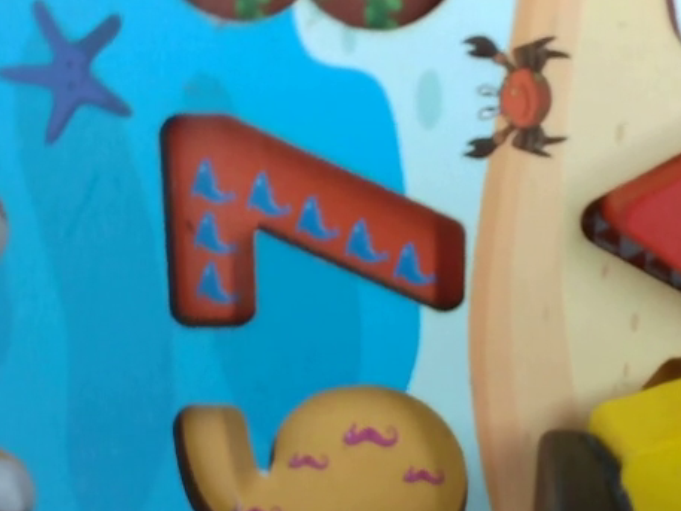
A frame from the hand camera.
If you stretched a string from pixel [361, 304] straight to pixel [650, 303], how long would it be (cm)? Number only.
4
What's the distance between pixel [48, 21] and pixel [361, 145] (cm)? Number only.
4
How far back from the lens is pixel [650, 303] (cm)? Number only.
11
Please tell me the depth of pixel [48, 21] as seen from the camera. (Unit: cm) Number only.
11
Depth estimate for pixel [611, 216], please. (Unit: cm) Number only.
10
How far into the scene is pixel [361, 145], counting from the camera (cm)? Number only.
11
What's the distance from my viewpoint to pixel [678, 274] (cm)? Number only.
11
